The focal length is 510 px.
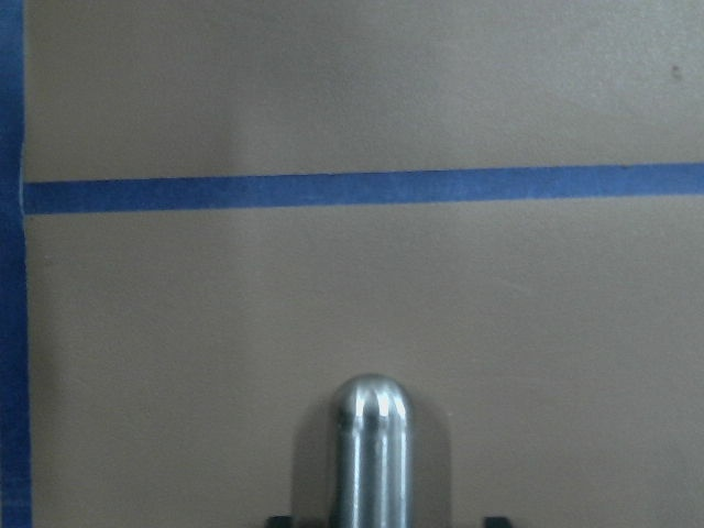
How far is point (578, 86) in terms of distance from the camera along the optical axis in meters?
0.155

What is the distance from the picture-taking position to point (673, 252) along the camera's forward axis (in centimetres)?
15.5

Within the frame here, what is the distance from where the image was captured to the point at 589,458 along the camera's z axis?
0.505 feet

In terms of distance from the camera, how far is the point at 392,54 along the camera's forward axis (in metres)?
0.156

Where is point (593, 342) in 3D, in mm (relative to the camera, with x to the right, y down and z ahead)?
(73, 23, 154)

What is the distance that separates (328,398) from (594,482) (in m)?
0.084

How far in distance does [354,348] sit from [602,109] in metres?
0.104

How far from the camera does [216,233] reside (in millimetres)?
155

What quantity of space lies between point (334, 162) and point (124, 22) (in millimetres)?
77

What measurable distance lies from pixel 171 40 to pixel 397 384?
0.407 feet

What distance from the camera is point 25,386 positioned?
0.508 feet

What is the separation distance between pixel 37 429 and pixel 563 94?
190 mm

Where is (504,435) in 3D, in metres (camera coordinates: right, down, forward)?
(0.046, 0.051, 0.154)

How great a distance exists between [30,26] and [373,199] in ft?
0.388

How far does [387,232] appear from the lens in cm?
15.5

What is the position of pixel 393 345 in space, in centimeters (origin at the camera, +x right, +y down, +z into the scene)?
(1.2, 2.4, 15.4)

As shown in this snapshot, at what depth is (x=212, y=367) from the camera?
0.155 meters

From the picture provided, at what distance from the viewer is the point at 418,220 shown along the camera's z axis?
0.509ft
